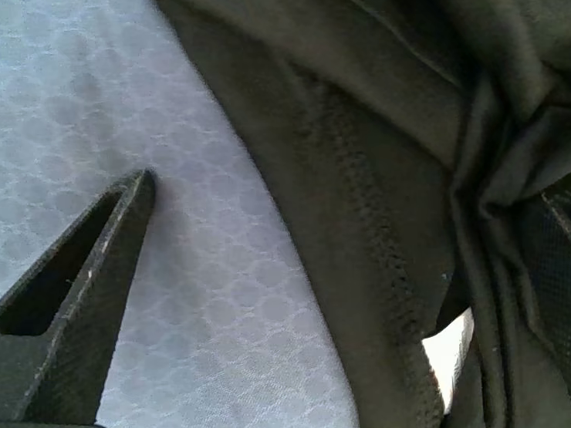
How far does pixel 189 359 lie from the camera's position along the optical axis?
0.431 ft

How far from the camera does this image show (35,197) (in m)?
0.12

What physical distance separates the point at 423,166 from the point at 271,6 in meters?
0.05

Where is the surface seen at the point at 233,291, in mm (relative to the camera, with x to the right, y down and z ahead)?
(-13, 20, 130)

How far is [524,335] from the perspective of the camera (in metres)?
0.13

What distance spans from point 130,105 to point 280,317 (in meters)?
0.06

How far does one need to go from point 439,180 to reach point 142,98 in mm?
73

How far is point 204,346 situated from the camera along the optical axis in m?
0.13

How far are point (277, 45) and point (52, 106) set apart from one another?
53 mm

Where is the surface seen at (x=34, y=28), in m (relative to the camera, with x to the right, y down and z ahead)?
(-0.056, -0.042, 0.113)

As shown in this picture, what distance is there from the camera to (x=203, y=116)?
120 millimetres

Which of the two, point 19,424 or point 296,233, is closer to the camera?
point 19,424

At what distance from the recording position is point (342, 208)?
0.408ft

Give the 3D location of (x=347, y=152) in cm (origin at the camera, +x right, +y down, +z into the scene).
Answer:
(1.5, -1.5, 12.1)

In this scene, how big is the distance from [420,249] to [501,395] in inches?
1.71

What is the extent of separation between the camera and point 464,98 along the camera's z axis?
0.11 m

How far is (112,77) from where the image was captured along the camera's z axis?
0.381 ft

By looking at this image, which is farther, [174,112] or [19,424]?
[174,112]

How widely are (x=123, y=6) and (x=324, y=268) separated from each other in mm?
78

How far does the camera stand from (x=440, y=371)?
136 millimetres
